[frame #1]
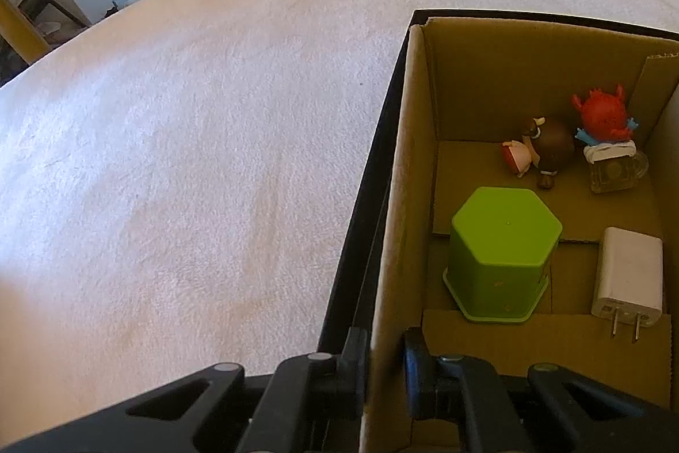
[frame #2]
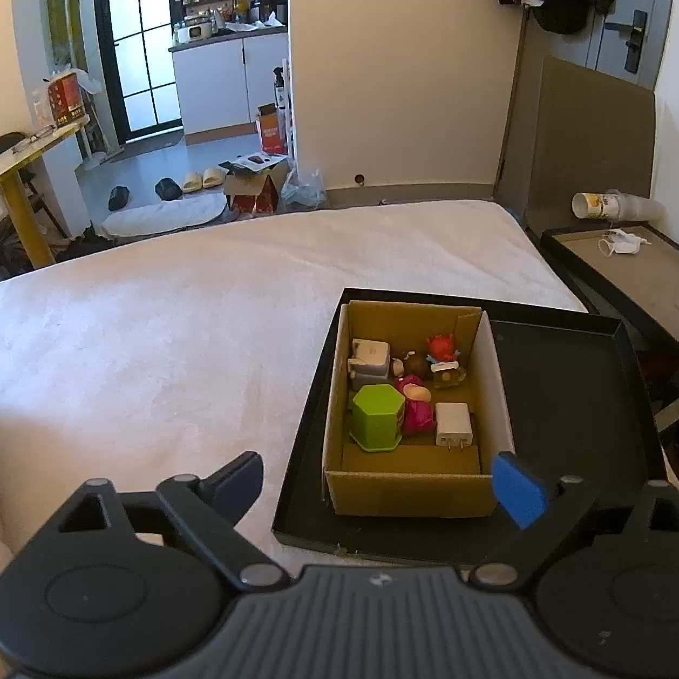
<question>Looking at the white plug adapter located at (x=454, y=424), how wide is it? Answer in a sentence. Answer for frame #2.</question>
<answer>A gripper closing on the white plug adapter located at (x=454, y=424) needs an opening of about 3 cm.</answer>
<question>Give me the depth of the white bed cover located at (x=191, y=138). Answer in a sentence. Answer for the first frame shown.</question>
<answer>The white bed cover located at (x=191, y=138) appears at a camera distance of 30 cm.</answer>
